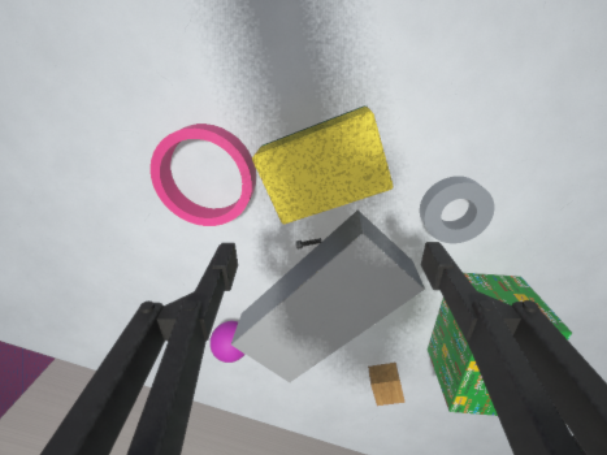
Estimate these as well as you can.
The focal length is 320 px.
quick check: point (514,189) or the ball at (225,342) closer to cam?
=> point (514,189)
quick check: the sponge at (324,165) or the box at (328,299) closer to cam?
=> sponge
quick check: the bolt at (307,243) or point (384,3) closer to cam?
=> point (384,3)
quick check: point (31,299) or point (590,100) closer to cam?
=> point (590,100)
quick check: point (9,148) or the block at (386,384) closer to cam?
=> point (9,148)
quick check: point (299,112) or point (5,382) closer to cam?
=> point (299,112)
